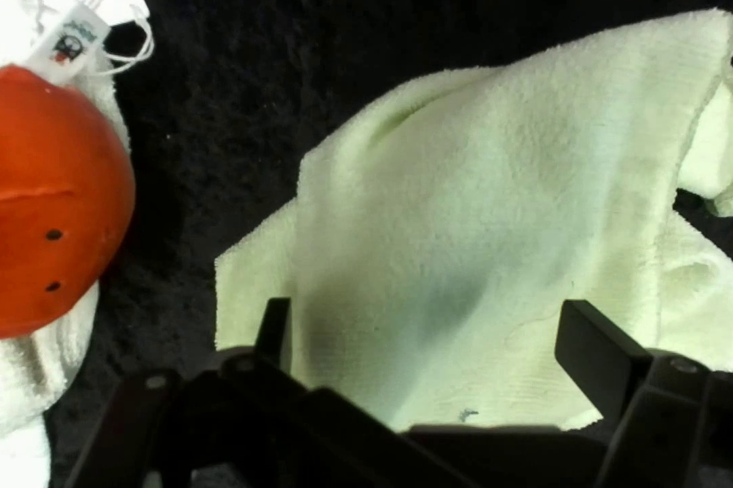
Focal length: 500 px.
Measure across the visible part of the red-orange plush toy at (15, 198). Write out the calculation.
Physical size ≈ 7.9 cm
Edge pixels: (15, 64), (15, 337)
Size in pixels = 337 − 64 = 273 px
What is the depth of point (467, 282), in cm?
17.0
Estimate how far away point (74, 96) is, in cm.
15.5
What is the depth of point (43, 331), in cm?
20.3
